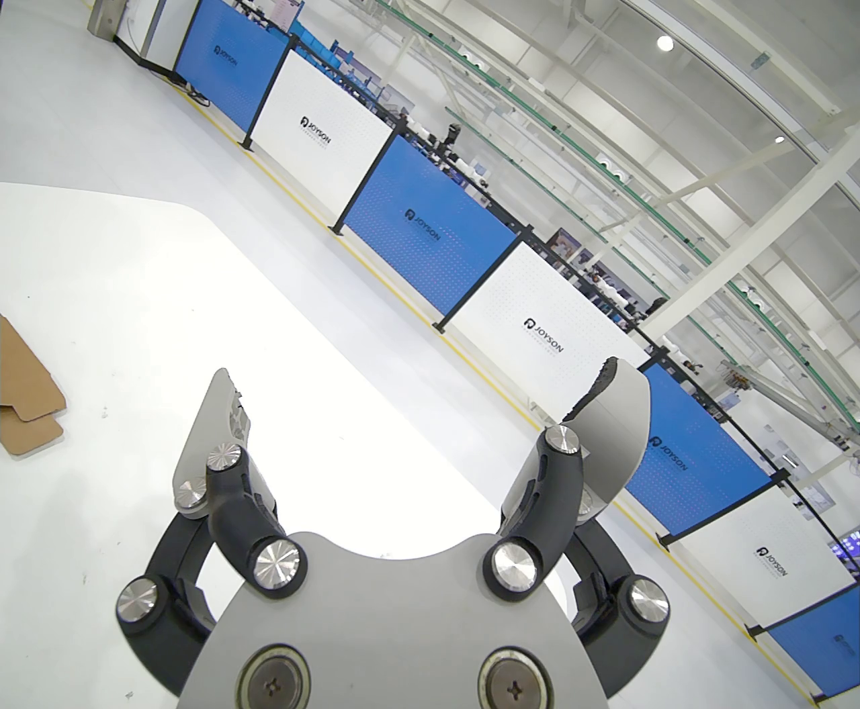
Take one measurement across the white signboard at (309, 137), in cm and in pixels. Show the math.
Physical size ≈ 90.1 cm
Opposite edges: (285, 169), (346, 93)
Size in the image = √((346 − 285)² + (169 − 93)²) = 97 px
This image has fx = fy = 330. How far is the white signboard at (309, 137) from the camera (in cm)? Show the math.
Depth = focal length × physical size / size in the image = 330 × 90.1 / 97 = 306.5 cm
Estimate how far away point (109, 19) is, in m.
2.628
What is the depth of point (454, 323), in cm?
293.6
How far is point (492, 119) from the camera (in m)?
4.880
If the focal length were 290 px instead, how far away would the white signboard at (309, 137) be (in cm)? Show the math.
Depth = focal length × physical size / size in the image = 290 × 90.1 / 97 = 269.4 cm
